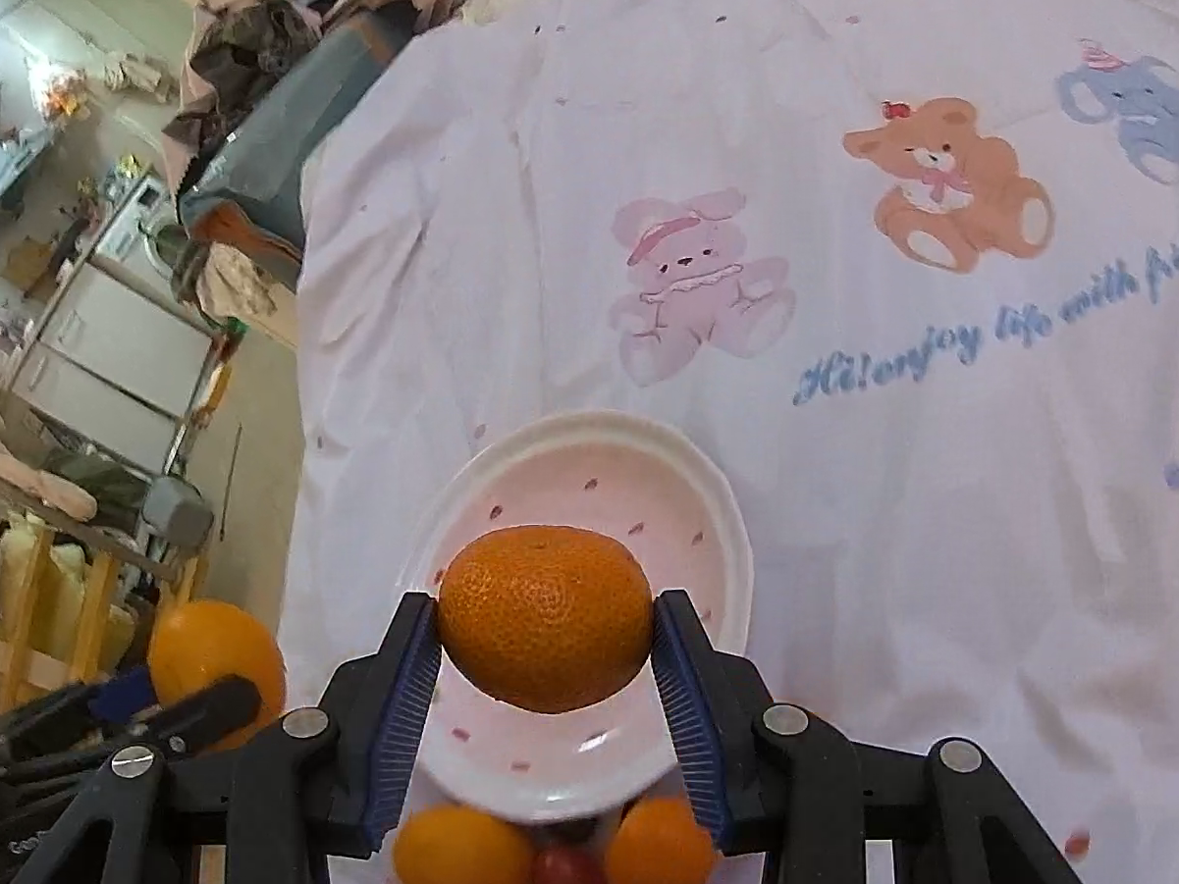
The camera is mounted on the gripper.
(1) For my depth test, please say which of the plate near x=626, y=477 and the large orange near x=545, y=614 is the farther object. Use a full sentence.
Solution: Of the plate near x=626, y=477 and the large orange near x=545, y=614, the more distant from the viewpoint is the plate.
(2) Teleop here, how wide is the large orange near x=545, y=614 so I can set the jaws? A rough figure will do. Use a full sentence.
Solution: The span of the large orange near x=545, y=614 from edge to edge is 4 centimeters.
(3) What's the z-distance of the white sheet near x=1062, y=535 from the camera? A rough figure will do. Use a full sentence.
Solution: The white sheet near x=1062, y=535 sits 16 centimeters from the camera.
